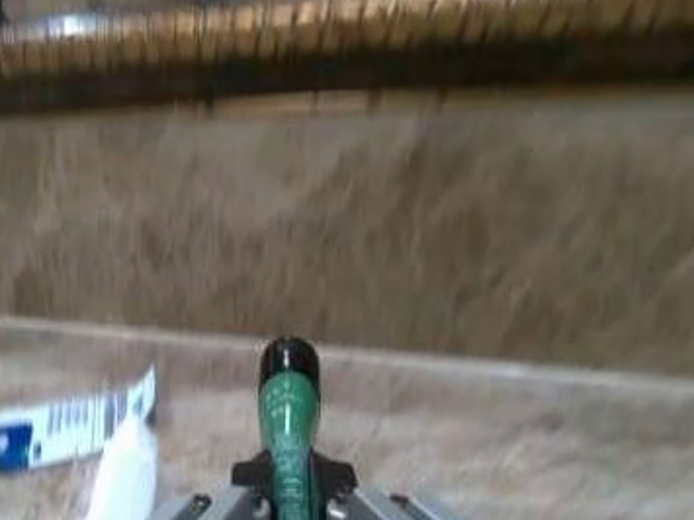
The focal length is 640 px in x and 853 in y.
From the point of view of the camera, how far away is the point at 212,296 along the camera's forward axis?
1.469ft

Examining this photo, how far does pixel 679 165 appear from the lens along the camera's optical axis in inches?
14.17

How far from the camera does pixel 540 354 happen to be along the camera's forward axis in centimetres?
40.6

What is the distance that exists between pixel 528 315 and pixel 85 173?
0.31 metres

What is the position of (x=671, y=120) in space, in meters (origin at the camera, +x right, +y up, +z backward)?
(0.165, 0.054, -0.355)

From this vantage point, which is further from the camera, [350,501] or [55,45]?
[55,45]

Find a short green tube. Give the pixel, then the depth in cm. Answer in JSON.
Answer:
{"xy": [286, 427], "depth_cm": 22.4}

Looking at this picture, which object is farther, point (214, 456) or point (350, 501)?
point (214, 456)

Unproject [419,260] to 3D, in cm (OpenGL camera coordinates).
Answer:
(4.3, -0.1, -40.6)

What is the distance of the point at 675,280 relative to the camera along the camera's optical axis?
37.7 cm

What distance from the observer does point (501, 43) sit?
35.5 cm

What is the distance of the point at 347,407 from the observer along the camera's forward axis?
391 millimetres

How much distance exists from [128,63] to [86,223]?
0.11 m

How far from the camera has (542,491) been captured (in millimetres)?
333

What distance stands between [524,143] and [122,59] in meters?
0.25

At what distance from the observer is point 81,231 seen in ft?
1.51

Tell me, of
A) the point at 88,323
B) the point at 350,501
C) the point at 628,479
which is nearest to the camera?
the point at 350,501

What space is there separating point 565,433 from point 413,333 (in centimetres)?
10.0
